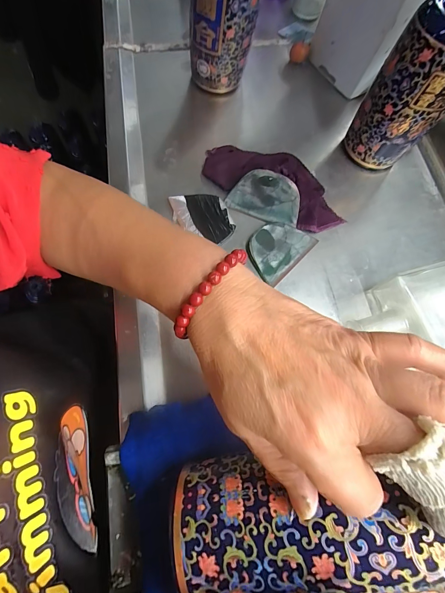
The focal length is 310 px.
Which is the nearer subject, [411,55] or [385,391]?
[385,391]

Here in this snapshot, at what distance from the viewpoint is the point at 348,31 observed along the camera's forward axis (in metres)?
0.41

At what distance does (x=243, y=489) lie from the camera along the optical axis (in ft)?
0.63

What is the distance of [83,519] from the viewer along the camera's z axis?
22.4 cm

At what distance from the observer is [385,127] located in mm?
360

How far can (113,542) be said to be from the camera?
25.0 centimetres

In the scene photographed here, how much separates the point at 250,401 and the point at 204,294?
0.190 feet

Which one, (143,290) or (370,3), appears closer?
(143,290)

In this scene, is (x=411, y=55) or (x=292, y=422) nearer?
(x=292, y=422)

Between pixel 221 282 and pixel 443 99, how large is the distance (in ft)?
1.07

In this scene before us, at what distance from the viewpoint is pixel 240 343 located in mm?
160

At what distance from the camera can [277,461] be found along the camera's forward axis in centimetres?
16.7

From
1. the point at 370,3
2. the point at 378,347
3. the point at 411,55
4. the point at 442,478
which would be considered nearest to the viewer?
the point at 442,478

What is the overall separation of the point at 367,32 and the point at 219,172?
0.25 m

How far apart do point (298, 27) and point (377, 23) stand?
18.7 centimetres

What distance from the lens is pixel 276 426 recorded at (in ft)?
0.48

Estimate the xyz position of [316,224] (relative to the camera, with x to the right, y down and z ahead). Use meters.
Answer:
(0.111, -0.088, 0.379)

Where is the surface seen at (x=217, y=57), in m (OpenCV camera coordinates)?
(-0.007, -0.308, 0.384)

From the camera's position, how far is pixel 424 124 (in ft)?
1.14

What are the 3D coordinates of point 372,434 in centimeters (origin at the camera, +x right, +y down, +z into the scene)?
(6.4, 5.9, 14.4)

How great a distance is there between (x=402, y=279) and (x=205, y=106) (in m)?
0.35

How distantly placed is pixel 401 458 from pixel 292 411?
0.144 feet

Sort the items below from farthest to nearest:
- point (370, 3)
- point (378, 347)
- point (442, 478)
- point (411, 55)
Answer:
point (370, 3), point (411, 55), point (378, 347), point (442, 478)
